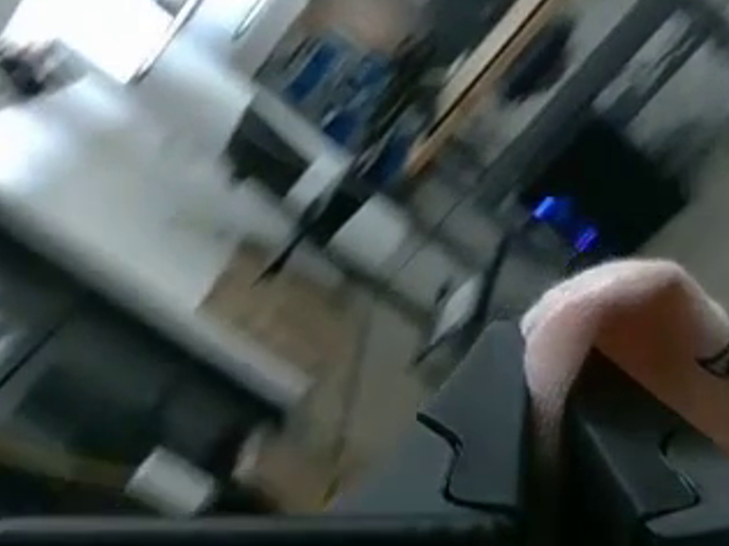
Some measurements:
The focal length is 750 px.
Give the depth of the spot at (524,153) relative to the camera. (Unit: meters) Leave out the unit.
2.83
Say the depth of the spot at (683,137). (Unit: meters) Leave out the unit.
2.79
the depth at the spot at (649,19)? (Unit: meters) Leave out the unit.
2.67
between the spot at (526,239) and the spot at (503,255) which is further from camera
spot at (503,255)
how far away is the spot at (531,283) from the camera in this shot
(Unit: meters) Leave out the unit.
3.26
Give me the range from the camera to the spot at (575,181). (Unit: meters) Leave out the unit.
2.70
What's the spatial distance between the spot at (503,255) and the spot at (649,19)? (Unit: meters) Leave out the unit.
1.31
